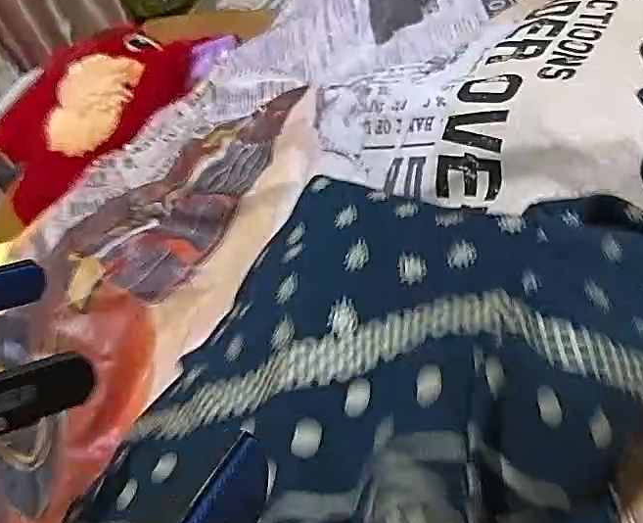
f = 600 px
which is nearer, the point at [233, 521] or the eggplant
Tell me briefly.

I can't answer that: there isn't an eggplant in the photo.

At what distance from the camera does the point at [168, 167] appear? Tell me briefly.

I'd say 53.7 centimeters.

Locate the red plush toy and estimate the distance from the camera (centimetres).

[90, 112], 67.9 centimeters

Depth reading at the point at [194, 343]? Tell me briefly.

The camera is 43.9 centimeters from the point at [194, 343].

